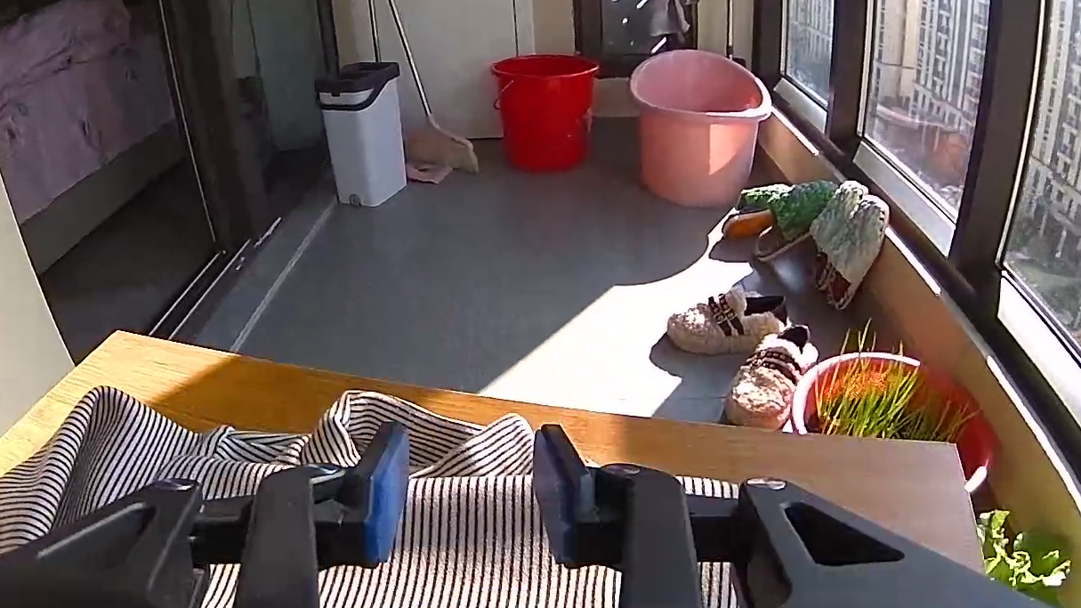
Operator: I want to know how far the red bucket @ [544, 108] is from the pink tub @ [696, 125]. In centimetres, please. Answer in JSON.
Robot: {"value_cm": 50.1}
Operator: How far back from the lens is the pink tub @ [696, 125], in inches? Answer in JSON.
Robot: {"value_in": 66.6}
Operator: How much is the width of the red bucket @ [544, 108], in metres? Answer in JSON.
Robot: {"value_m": 0.293}
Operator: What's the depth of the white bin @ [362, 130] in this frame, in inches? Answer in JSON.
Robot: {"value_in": 73.2}
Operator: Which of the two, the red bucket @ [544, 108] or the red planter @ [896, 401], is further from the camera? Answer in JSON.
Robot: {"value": "red bucket"}
